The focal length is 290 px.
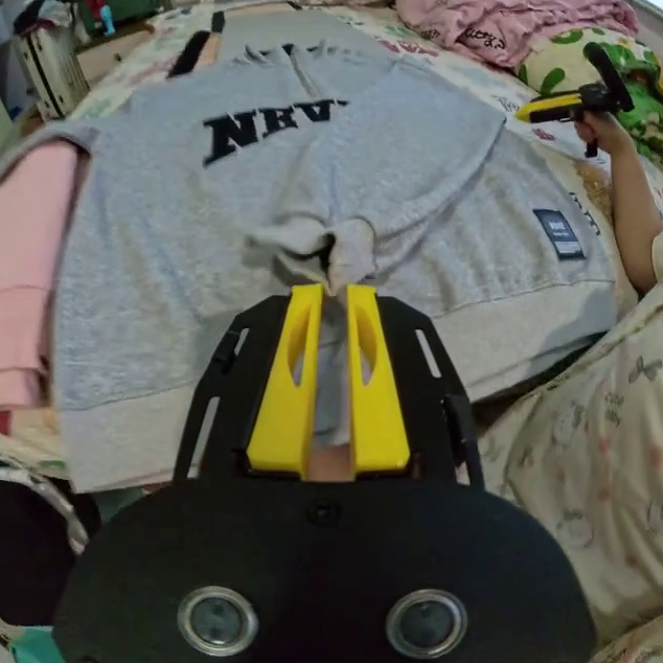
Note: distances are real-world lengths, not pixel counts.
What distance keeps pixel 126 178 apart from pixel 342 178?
1.296 feet

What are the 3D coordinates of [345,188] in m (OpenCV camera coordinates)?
(0.022, -0.218, 0.415)

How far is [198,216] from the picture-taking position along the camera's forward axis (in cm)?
38.4

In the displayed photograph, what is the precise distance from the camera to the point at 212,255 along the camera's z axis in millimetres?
361

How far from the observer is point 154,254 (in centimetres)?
35.0

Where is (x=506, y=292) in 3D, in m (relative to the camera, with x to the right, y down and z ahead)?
(0.242, -0.046, 0.361)

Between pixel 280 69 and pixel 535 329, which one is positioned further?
pixel 280 69

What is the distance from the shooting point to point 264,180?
1.364 ft

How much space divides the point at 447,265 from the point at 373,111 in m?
0.42

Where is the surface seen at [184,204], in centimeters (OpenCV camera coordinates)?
(-23.2, -19.1, 39.4)

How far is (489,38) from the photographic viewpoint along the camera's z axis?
754 millimetres

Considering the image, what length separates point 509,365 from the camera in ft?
1.08

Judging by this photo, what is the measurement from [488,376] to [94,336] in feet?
1.60

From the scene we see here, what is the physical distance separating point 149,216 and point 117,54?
2.51m

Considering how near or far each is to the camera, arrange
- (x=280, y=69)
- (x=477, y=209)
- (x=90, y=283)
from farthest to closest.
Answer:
(x=280, y=69) → (x=477, y=209) → (x=90, y=283)

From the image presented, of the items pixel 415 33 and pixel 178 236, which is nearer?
pixel 178 236

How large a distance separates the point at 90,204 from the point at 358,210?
1.461ft

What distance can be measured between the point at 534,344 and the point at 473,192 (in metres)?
0.27

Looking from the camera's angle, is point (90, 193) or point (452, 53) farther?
point (452, 53)

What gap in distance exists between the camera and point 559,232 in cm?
40.6

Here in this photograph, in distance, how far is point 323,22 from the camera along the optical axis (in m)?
0.96

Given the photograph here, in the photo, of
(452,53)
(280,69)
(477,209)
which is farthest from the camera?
(452,53)

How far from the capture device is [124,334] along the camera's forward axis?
310mm
